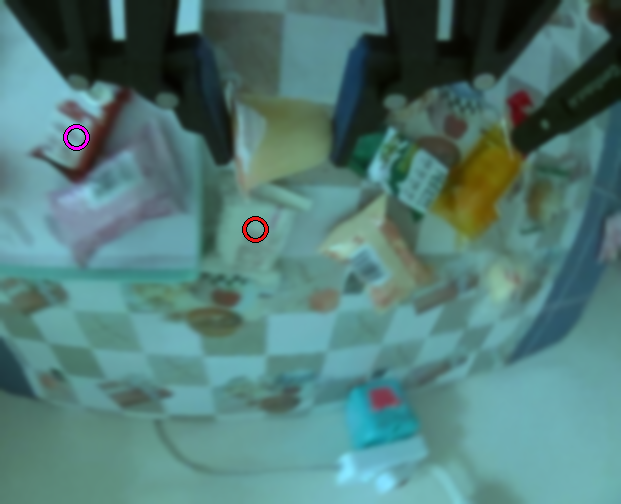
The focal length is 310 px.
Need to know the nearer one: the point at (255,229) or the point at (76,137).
The point at (76,137)
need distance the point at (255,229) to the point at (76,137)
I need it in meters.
0.139 meters
